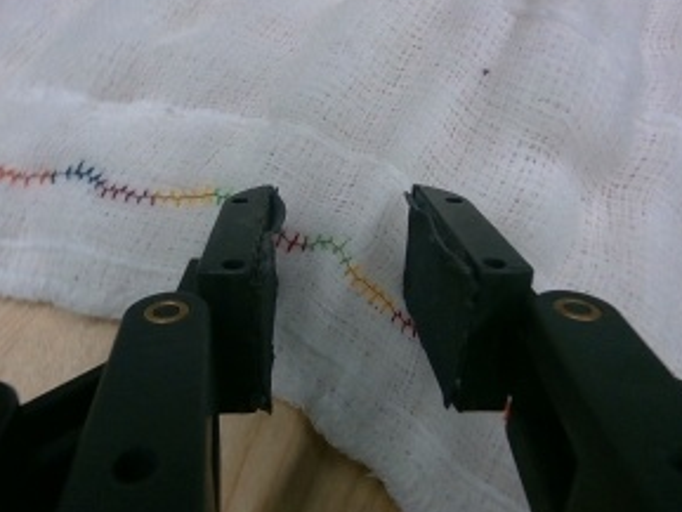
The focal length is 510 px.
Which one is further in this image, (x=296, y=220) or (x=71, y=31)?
(x=71, y=31)

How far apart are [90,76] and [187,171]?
0.135 feet

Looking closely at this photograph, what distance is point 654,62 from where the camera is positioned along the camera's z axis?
13.6cm

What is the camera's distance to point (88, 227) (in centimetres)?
11.1

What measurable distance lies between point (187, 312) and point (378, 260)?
0.042m

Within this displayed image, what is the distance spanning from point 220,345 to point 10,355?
2.31 inches

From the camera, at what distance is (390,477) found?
0.095 m

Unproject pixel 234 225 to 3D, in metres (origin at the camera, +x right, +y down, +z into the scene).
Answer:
(-0.018, -0.005, 0.086)

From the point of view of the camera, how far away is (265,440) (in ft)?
0.329

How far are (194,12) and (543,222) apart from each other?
102 mm

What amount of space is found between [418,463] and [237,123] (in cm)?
8.4

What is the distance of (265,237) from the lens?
0.087 meters

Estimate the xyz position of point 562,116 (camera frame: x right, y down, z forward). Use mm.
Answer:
(52, -33, 123)

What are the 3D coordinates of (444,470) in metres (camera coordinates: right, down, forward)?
(0.017, 0.036, 0.089)

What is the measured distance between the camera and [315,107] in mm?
113

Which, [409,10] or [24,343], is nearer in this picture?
[24,343]

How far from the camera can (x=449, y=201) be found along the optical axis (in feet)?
0.312

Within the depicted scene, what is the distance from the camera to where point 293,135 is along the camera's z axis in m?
0.111

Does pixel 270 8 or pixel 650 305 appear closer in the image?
pixel 650 305

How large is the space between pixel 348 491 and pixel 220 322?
4.7 centimetres

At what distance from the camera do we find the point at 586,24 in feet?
0.435
